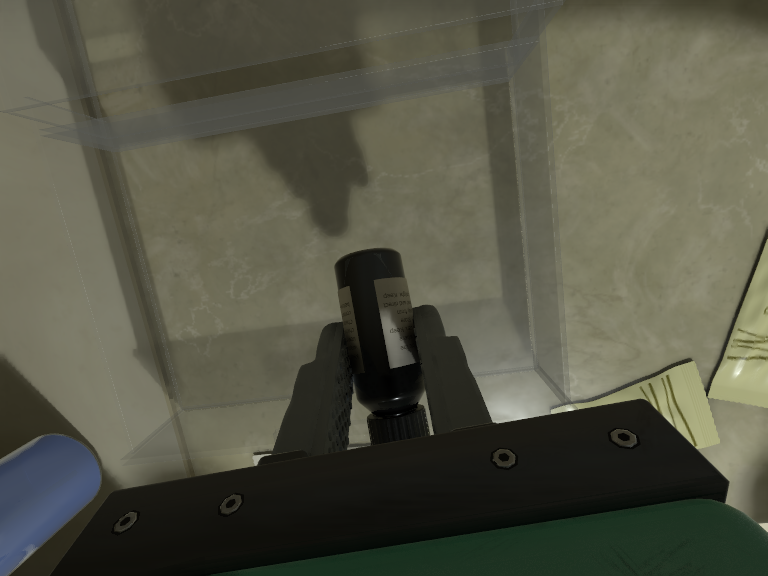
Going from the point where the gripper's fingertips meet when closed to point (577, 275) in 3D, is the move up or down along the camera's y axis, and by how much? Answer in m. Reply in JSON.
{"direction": "up", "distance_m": 0.028}

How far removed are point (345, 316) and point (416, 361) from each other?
3.3 centimetres

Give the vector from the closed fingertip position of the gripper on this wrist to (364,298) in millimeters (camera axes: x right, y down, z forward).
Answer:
(-7, -16, -20)

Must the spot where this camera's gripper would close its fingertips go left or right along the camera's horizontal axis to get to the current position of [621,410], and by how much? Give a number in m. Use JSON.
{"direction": "right", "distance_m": 0.045}

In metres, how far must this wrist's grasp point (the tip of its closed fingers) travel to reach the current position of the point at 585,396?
0.181

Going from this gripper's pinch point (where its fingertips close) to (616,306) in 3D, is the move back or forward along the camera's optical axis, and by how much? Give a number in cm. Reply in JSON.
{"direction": "forward", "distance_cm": 8.5}

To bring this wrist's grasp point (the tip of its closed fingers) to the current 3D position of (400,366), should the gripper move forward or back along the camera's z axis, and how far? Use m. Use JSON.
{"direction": "back", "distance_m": 0.023}

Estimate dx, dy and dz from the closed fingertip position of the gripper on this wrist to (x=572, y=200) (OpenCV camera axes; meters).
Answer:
(0.120, -0.076, 0.074)

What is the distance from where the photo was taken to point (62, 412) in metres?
0.286

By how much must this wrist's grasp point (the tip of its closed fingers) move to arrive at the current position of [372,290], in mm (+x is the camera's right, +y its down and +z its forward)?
(-4, -19, -20)

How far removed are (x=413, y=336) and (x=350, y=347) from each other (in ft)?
0.083

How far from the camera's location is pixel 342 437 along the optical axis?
0.113 meters

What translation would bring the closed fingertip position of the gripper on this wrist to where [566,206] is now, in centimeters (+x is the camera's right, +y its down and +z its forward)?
(11.7, -7.2, 7.5)

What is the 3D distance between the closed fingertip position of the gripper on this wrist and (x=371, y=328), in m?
0.022

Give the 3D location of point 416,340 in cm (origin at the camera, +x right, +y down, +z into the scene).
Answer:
(1.2, 1.9, 13.6)

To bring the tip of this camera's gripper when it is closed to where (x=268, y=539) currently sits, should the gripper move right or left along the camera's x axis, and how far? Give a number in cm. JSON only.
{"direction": "left", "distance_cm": 1.8}

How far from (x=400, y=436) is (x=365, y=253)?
70 millimetres

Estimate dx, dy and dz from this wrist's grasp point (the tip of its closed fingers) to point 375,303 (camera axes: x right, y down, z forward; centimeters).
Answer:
(-0.3, -1.4, -2.1)

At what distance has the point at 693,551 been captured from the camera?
1.85 inches

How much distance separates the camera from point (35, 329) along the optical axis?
0.900 feet
